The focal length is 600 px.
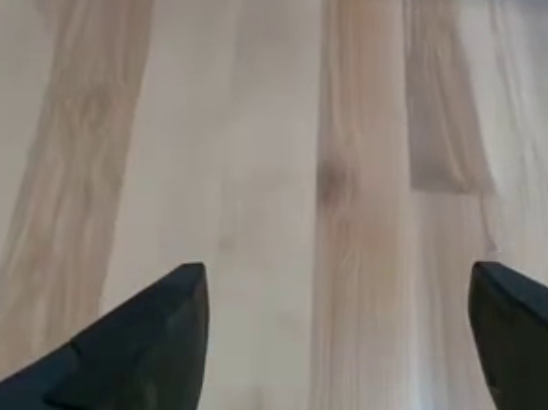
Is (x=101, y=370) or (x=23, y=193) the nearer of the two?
(x=101, y=370)

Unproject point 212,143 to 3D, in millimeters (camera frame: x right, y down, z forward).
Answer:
(-29, -29, 286)

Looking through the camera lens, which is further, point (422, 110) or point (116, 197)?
point (422, 110)

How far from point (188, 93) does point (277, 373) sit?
0.463ft

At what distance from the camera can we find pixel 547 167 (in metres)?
0.284

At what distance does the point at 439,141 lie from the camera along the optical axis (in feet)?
0.949

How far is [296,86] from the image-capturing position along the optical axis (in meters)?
0.301

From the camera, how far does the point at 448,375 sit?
0.242 m

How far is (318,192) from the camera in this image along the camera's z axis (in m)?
0.276

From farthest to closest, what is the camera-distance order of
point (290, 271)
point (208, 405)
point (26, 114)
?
point (26, 114) → point (290, 271) → point (208, 405)

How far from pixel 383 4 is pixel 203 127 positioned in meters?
0.124

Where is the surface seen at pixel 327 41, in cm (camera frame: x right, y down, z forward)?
(2.8, -8.5, 31.4)

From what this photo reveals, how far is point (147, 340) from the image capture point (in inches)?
2.98

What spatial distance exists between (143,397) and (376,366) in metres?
0.183

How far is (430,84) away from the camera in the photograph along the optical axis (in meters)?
0.304

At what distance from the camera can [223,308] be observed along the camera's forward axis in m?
0.252

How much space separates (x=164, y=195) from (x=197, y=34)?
95 millimetres

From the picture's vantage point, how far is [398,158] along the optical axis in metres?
0.285

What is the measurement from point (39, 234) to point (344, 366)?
0.463ft

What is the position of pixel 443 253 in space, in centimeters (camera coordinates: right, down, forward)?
(7.4, 2.1, 26.4)

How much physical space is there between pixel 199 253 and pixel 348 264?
2.52 inches

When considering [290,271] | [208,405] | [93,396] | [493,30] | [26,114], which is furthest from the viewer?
[493,30]

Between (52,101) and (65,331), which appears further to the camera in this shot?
(52,101)
